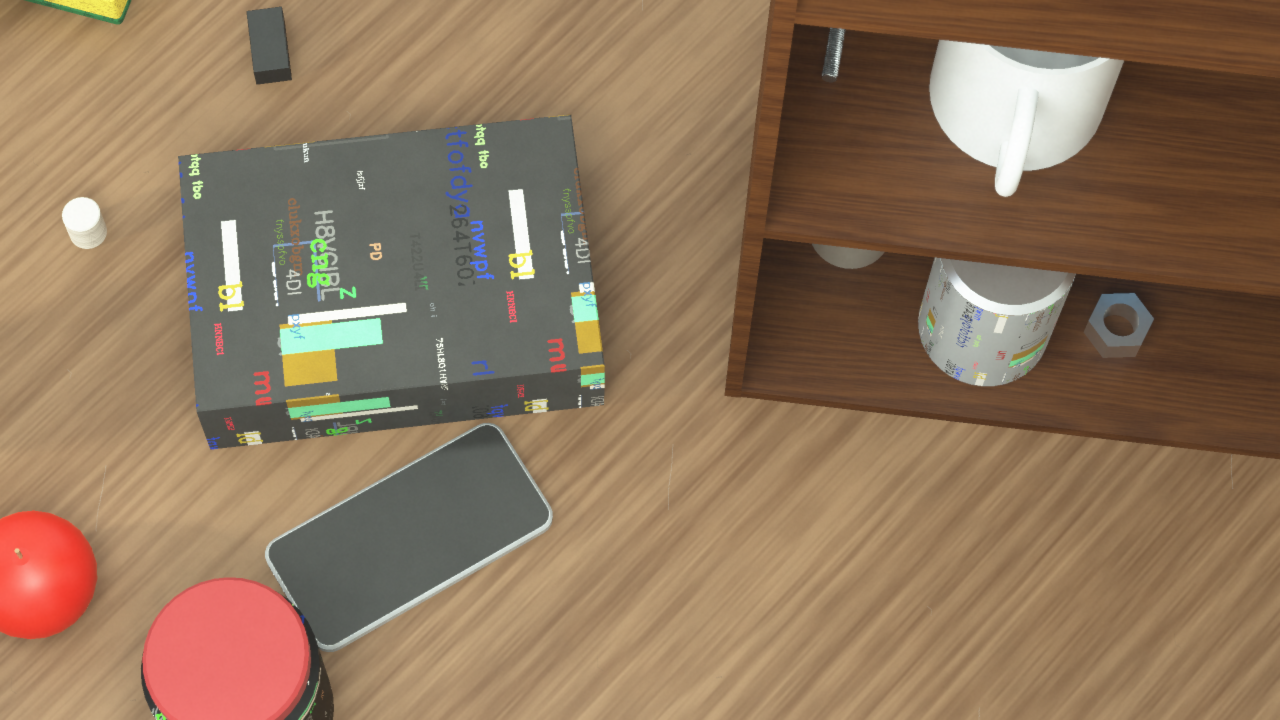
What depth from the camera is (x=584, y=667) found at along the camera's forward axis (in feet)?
4.833

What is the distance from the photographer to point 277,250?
1497mm

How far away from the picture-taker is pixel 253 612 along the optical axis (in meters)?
1.365

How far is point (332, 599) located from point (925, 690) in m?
0.325

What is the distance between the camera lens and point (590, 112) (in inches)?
63.01

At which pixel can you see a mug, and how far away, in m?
(1019, 104), 1.259 m

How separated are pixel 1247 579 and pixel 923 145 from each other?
0.336 metres

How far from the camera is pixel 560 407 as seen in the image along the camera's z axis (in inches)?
60.02

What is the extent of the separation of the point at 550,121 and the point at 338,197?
0.127 m

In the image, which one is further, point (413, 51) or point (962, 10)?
point (413, 51)

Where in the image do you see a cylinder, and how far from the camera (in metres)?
(84,222), 1.540 metres

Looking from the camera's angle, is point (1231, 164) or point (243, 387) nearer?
point (1231, 164)

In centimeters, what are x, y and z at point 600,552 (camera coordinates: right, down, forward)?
(-2.2, 10.6, 149.8)

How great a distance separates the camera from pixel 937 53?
1.329 m

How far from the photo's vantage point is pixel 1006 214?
133.3 cm

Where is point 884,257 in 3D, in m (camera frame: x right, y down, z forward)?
(0.140, -0.059, 1.559)

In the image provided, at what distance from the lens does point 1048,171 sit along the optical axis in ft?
4.404

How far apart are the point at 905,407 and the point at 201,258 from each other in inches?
15.72

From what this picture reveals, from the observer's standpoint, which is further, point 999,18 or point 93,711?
point 93,711
